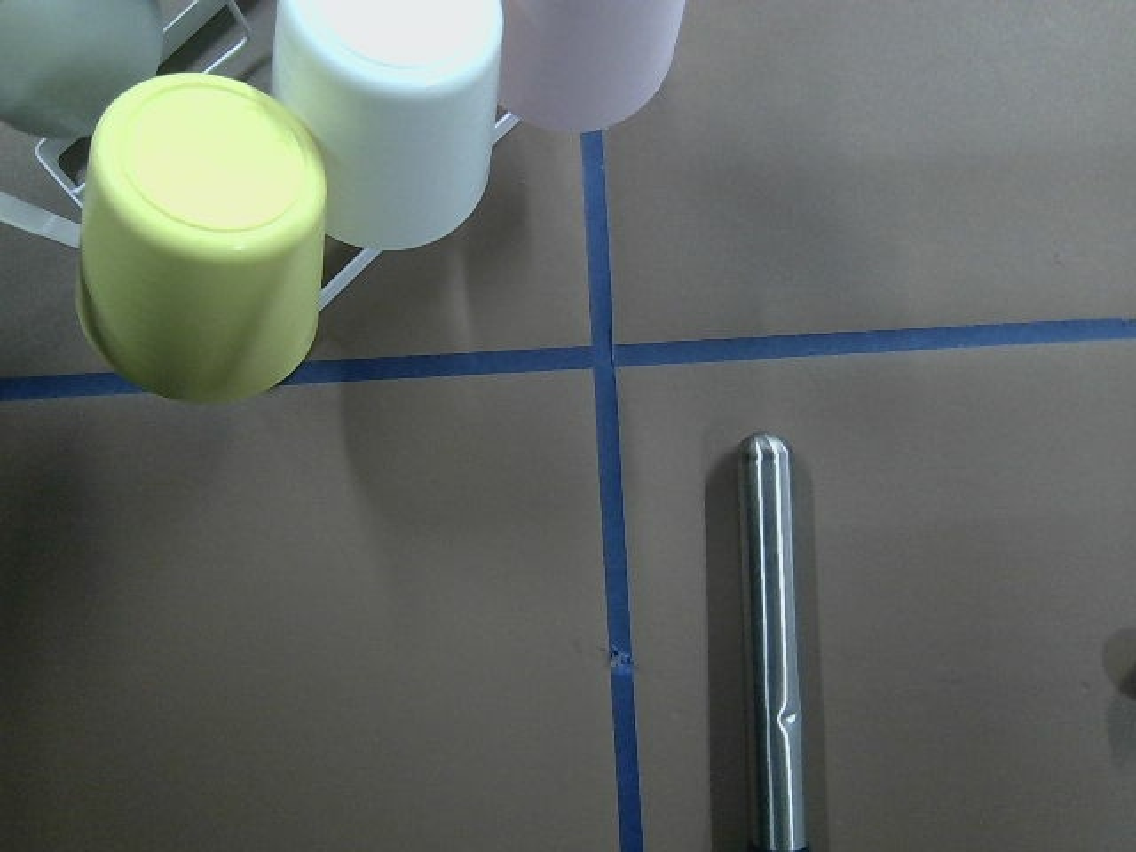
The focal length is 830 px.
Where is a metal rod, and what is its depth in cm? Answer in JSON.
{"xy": [767, 489], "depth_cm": 34.9}
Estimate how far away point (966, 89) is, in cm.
36.7
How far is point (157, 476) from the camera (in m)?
0.360
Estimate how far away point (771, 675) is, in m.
0.348
